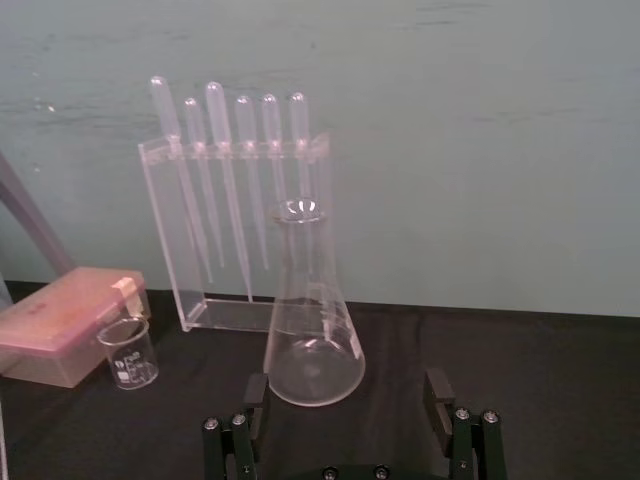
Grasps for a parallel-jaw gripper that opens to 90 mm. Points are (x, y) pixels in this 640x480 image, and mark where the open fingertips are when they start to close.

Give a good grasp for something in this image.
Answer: [[95, 371], [167, 343]]

